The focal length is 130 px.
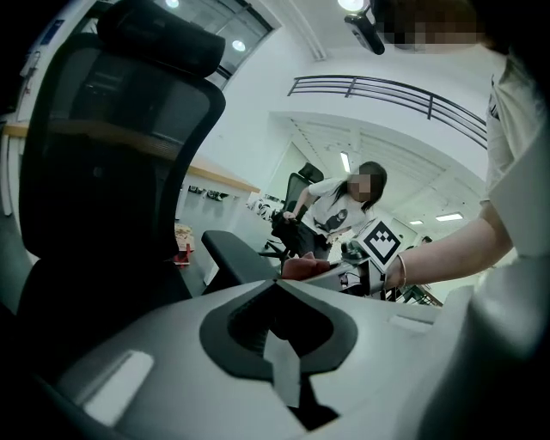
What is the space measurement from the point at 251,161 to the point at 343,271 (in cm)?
334.4

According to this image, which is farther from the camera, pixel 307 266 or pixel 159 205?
pixel 159 205

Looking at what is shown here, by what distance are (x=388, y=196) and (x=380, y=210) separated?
164.1 centimetres

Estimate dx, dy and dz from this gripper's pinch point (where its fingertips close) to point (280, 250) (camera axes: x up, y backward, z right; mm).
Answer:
(-331, -1435, 56)

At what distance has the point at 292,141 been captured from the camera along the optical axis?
3718mm

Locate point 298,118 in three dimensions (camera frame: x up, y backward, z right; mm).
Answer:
(2351, -2574, 545)

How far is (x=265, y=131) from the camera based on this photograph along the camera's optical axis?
9.433 ft

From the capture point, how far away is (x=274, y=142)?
3.238m

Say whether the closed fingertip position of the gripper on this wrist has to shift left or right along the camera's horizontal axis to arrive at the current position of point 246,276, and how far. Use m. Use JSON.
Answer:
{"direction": "left", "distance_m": 0.053}

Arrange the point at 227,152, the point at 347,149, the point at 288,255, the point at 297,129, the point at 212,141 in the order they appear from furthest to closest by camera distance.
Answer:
1. the point at 297,129
2. the point at 347,149
3. the point at 227,152
4. the point at 212,141
5. the point at 288,255

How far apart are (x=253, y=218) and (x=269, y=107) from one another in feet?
8.809

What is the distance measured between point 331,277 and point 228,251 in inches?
7.04

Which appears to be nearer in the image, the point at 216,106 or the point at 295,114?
the point at 216,106

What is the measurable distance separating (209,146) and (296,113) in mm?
1939

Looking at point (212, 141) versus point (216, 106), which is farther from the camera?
point (212, 141)

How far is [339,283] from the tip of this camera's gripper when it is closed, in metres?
0.122

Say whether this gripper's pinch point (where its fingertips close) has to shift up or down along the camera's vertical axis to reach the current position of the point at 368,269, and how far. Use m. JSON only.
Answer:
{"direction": "down", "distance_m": 0.022}

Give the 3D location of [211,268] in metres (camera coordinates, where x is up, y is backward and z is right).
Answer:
(-0.313, -0.742, -0.397)

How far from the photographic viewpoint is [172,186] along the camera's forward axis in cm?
27.9

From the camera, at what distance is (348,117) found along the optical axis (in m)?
1.635

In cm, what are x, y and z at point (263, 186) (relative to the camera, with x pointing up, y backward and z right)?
(97.8, -380.8, -35.3)

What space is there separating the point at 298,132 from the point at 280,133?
2.346 ft

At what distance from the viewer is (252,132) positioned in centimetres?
266.6

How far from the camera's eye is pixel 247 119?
2.403 metres

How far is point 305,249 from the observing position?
1103mm

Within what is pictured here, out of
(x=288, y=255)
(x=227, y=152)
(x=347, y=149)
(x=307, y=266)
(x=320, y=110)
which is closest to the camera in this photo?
(x=307, y=266)

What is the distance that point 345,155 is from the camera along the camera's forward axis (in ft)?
9.407
